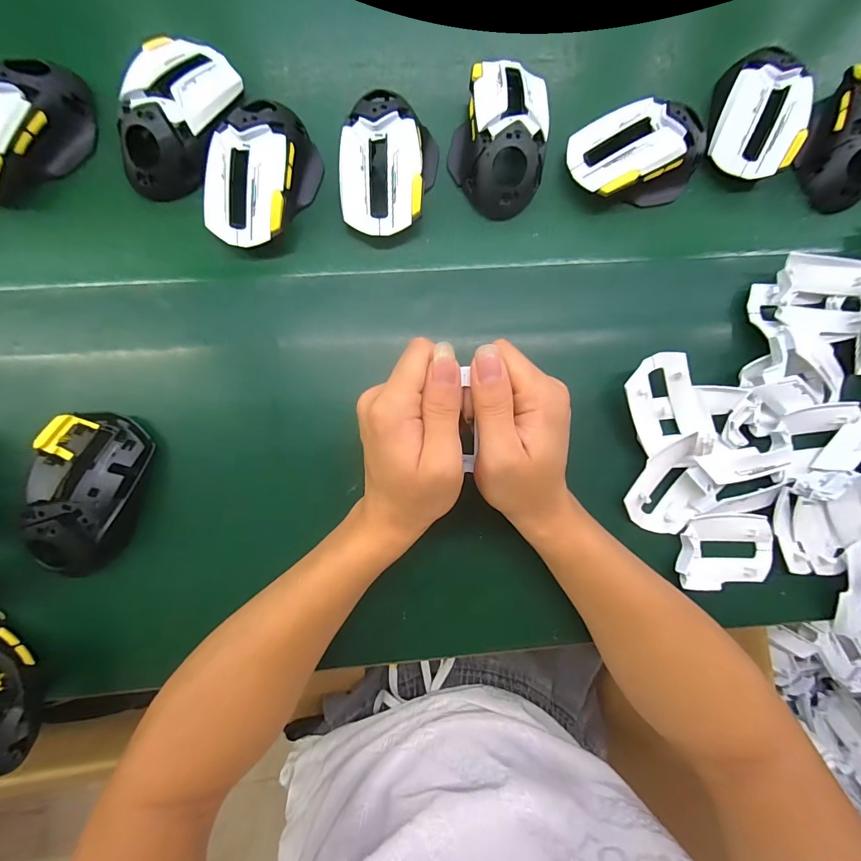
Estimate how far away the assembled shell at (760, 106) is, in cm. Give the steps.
Endpoints: (760, 48), (760, 180)
True size ≈ 10.7 cm
Size in the image = 180 − 48 = 132 px
Focal length ≈ 400 px
Depth = focal length × true size / size in the image = 400 × 10.7 / 132 = 32.4 cm
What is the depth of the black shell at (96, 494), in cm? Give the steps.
Endpoints: (81, 413), (81, 577)
True size ≈ 11.5 cm
Size in the image = 577 − 413 = 164 px
Depth = focal length × true size / size in the image = 400 × 11.5 / 164 = 28.0 cm
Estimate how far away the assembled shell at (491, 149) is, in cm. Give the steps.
Endpoints: (521, 64), (479, 214)
True size ≈ 12.2 cm
Size in the image = √((521 − 479)² + (214 − 64)²) = 156 px
Depth = focal length × true size / size in the image = 400 × 12.2 / 156 = 31.3 cm
